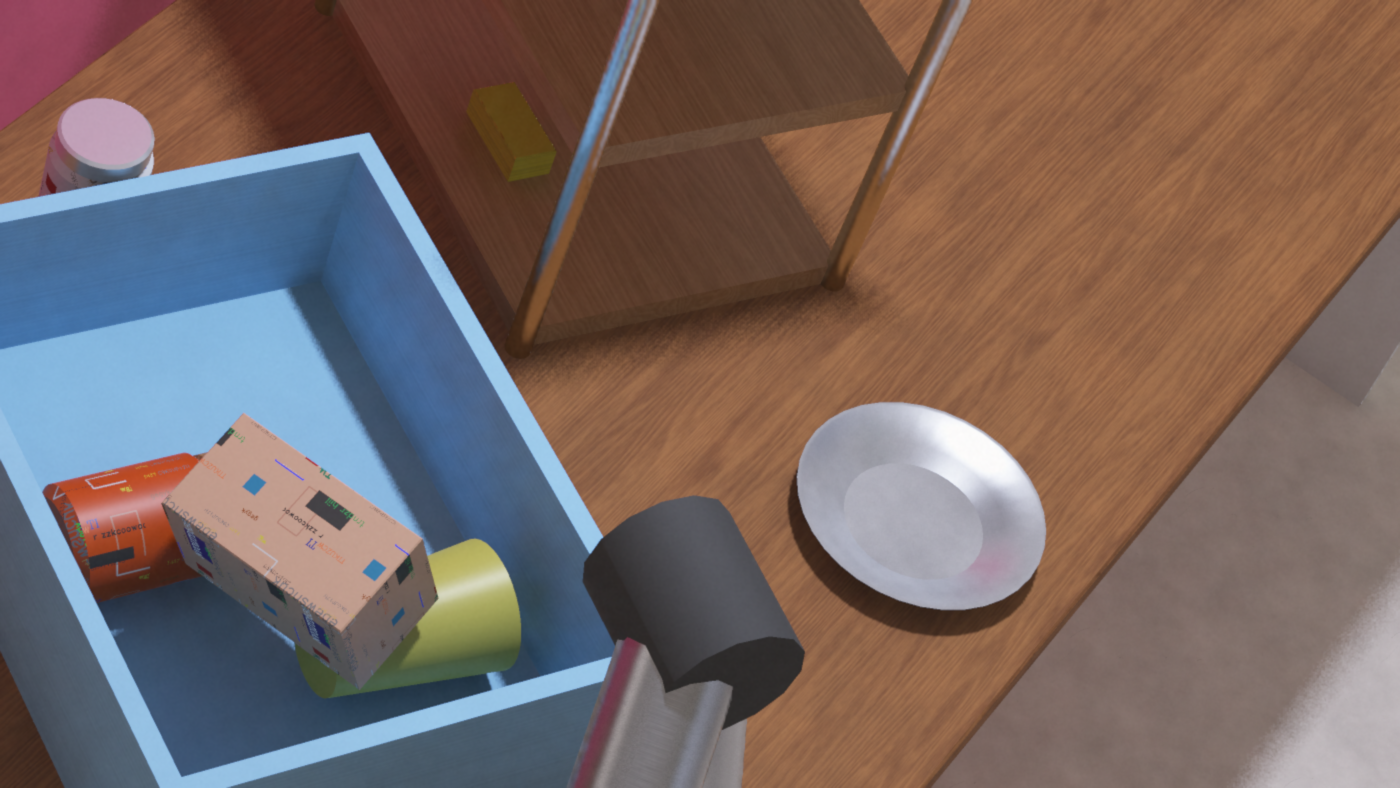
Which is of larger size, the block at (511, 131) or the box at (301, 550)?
box
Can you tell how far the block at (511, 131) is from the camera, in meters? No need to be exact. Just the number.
2.4
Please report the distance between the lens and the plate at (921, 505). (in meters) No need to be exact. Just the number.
2.3
